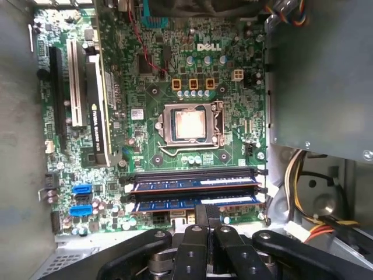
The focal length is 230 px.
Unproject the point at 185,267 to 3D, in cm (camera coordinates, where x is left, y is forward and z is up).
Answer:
(0.0, 8.1, -4.4)

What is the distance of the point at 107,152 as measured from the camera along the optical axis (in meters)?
0.182

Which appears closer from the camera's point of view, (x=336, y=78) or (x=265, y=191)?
(x=336, y=78)

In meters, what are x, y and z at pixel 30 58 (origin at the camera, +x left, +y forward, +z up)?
(0.158, 0.230, 0.085)

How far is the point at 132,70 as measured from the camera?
0.247 m

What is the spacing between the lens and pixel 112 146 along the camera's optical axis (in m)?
0.187

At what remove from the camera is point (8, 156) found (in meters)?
0.194

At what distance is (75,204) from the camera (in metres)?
0.253

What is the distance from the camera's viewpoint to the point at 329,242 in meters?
0.232

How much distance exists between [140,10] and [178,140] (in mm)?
135

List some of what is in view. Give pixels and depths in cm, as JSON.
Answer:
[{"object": "motherboard", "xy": [233, 116], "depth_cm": 26.0}, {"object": "twin stick", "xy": [191, 185], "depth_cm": 23.6}]

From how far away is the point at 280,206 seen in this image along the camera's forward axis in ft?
0.937

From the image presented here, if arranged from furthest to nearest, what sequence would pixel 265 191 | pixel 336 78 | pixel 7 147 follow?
pixel 265 191
pixel 7 147
pixel 336 78

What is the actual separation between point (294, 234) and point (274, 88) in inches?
6.42

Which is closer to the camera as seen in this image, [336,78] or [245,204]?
[336,78]

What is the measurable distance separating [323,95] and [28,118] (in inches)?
10.41

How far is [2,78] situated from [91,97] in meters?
0.083

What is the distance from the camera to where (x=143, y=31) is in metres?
0.244
